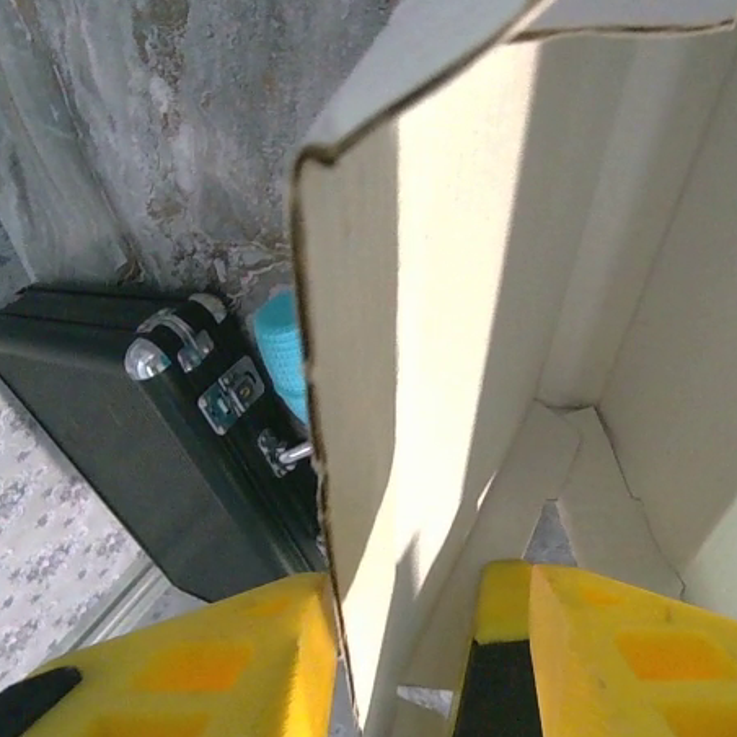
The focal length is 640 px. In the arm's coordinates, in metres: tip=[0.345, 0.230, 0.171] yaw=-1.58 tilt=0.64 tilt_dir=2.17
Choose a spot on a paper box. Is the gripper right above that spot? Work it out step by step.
Paper box: at (618, 229)
Where the gripper would land: (704, 154)
Gap right in the picture ≈ -0.019 m
Gap up in the picture ≈ -0.031 m
Picture right, in the arm's axes = (cos(yaw), sin(yaw)) = (cos(-1.58), sin(-1.58)) = (-0.009, -1.000)
Picture up, in the arm's axes = (-sin(yaw), cos(yaw)) = (1.000, -0.009)
Move = gap right * picture right + gap up * picture up = -0.019 * (-0.009, -1.000) + (-0.031) * (1.000, -0.009) = (-0.031, 0.019) m
Target = tip + move = (0.345, 0.230) + (-0.031, 0.019) = (0.314, 0.249) m
Distance to move = sqrt((-0.031)^2 + 0.019^2) = 0.036 m
Lined up (within 0.02 m)? 0.036 >= 0.02, so no
